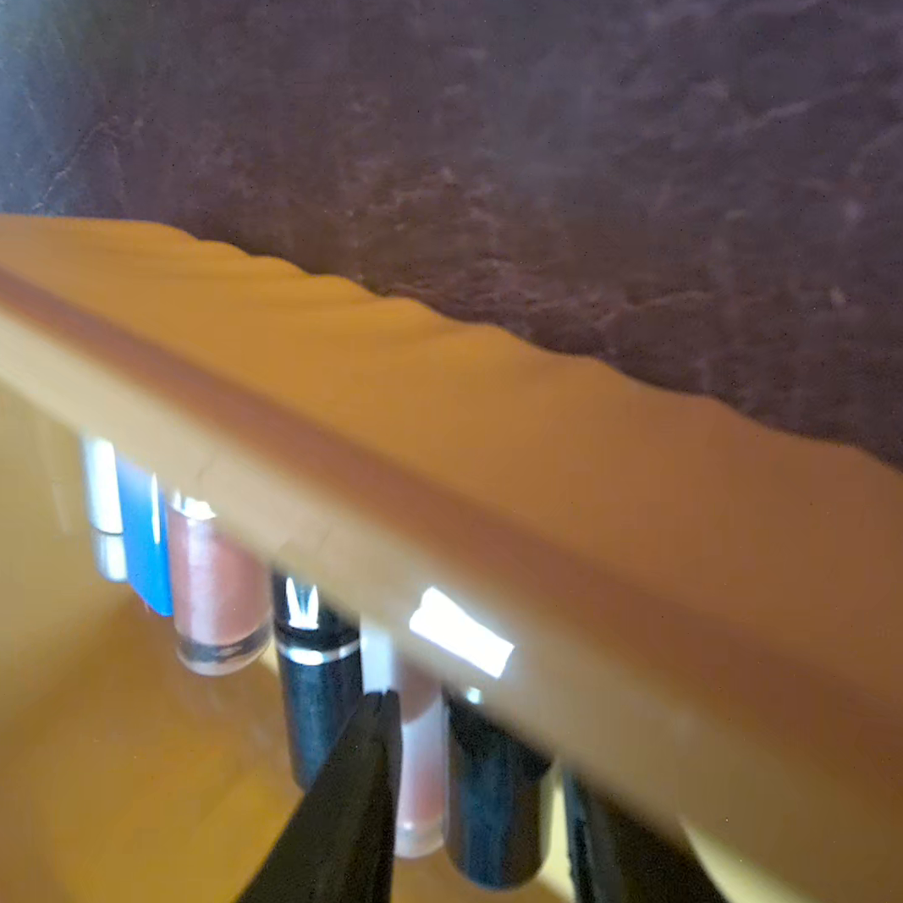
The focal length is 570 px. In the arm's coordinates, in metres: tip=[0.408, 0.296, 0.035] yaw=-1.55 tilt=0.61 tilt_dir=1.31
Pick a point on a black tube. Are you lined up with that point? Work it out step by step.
Black tube: at (329, 665)
Going straight down, the gripper lands at: (477, 727)
Gap right in the image: about -0.029 m
Gap up in the image: about 0.002 m
Image right, in the arm's axes = (cos(yaw), sin(yaw)) = (cos(-1.55), sin(-1.55)) = (0.021, -1.000)
Image up, in the arm's axes = (-sin(yaw), cos(yaw)) = (1.000, 0.021)
Move = gap right * image right + gap up * image up = -0.029 * (0.021, -1.000) + 0.002 * (1.000, 0.021) = (0.001, 0.029) m
Goal = tip + move = (0.408, 0.296) + (0.001, 0.029) = (0.409, 0.325) m
Distance to move = sqrt(0.001^2 + 0.029^2) = 0.029 m
Lined up (within 0.02 m)? 0.029 >= 0.02, so no
